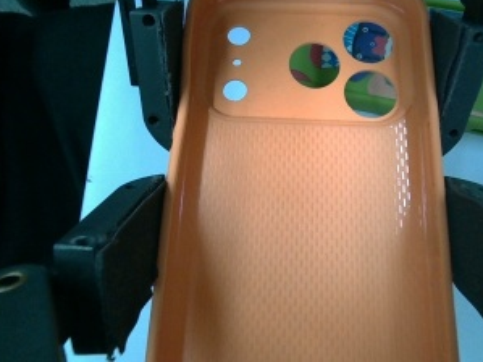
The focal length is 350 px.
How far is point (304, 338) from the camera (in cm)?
8.2
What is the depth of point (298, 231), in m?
0.089
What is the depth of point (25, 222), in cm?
24.8
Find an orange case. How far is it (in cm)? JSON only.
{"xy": [306, 277], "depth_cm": 8.6}
